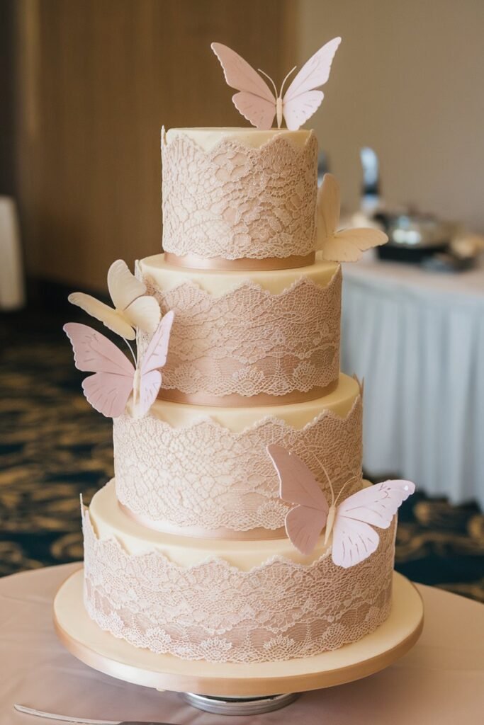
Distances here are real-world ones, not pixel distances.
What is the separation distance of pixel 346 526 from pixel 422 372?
8.73 ft

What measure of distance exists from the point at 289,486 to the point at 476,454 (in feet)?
8.55

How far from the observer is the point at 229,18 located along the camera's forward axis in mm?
6438

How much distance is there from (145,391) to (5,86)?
7546 mm

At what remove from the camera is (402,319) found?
12.4ft

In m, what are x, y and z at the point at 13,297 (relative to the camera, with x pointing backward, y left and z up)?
(-6.75, 1.69, 0.48)

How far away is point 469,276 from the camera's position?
3.81m

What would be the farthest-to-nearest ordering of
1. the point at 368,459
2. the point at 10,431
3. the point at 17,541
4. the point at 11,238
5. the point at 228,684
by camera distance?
the point at 11,238
the point at 10,431
the point at 368,459
the point at 17,541
the point at 228,684

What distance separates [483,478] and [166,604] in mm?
2542

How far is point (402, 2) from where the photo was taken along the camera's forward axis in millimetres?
5590

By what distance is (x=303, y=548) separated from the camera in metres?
1.18

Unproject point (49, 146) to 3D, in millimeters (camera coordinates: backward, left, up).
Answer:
(-8070, 1700, 1909)

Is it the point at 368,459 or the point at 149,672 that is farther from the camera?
the point at 368,459

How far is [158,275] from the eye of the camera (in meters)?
1.30

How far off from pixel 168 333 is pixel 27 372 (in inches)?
193

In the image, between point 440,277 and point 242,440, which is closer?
point 242,440

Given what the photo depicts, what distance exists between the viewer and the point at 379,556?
1.32m

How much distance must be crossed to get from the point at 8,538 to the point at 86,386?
90.4 inches

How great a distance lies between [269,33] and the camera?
20.9ft

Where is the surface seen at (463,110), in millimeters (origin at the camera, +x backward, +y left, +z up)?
(-5426, -1315, 1494)

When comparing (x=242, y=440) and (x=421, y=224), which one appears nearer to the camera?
(x=242, y=440)

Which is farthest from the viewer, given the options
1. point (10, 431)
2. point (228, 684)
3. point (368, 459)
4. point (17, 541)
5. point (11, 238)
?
point (11, 238)

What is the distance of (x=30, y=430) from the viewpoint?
15.5ft
